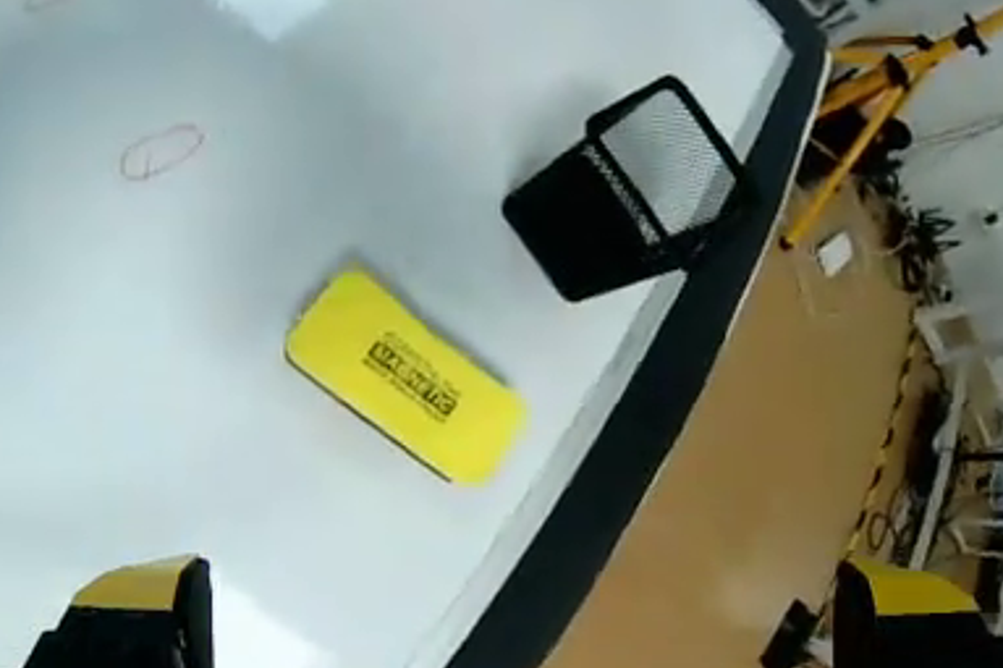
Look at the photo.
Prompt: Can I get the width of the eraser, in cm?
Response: 5.1 cm

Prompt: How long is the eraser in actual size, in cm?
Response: 11.3 cm

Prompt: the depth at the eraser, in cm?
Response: 23.9 cm

